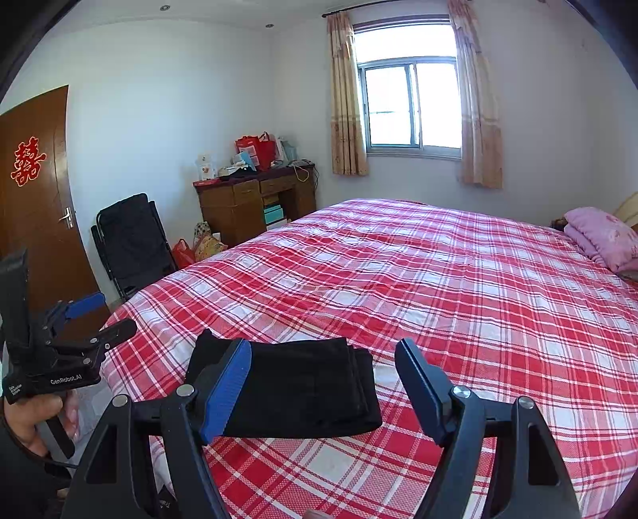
Can you tell how far the spot at (175,231) is from the camera?
195 centimeters or so.
Measure the straight-line distance from the spot at (175,231) to the spot at (304,434).
223 centimeters or so.
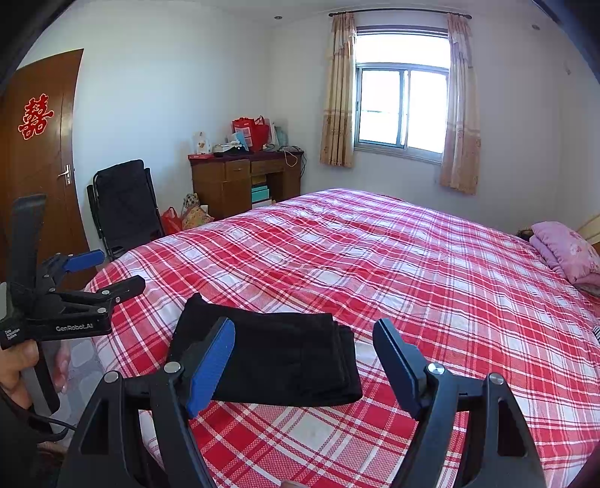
Can you tell how far the spot at (253,80) is from the camera?
218 centimeters or so.
Measure the straight-line distance from the spot at (360,145) to the spot at (249,113).
138 centimeters or so.
